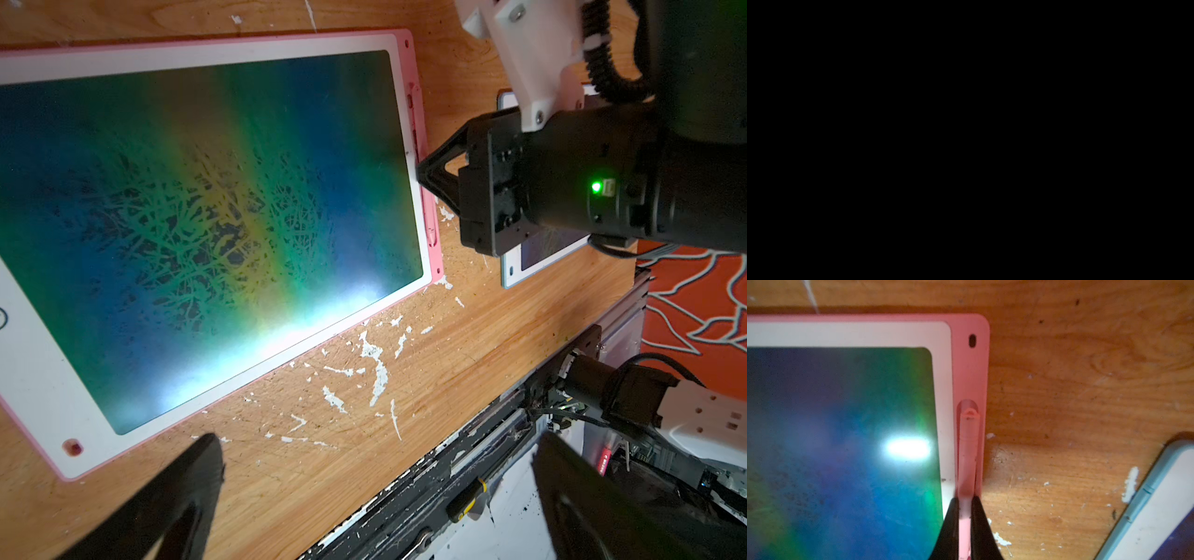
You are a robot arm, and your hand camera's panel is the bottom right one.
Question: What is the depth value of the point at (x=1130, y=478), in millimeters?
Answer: The depth is 93 mm.

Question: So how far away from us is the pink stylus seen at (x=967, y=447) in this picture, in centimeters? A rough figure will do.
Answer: 8 cm, roughly.

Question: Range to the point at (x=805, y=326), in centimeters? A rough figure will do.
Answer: Looks like 7 cm.

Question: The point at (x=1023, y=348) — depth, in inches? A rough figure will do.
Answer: Looks like 3 in.

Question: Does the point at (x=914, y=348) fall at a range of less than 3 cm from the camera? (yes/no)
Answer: no

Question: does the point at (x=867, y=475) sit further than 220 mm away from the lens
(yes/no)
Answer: no

